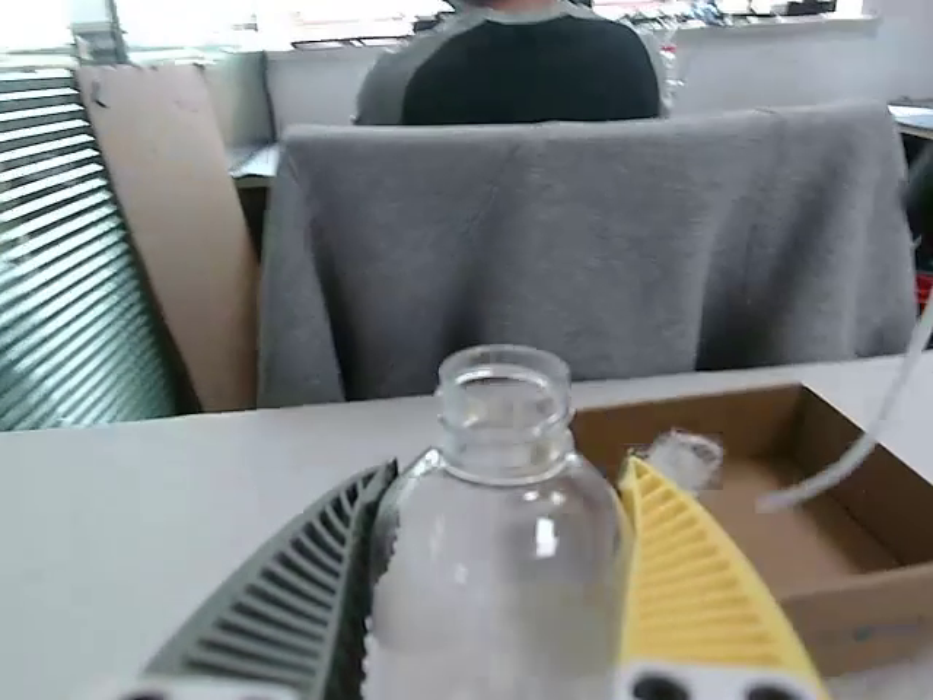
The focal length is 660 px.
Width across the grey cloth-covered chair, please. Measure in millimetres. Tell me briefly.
Roughly 186 mm.
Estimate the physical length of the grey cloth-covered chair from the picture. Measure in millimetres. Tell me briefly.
Roughly 495 mm.
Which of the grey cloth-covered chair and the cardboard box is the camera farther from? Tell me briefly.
My answer is the grey cloth-covered chair.
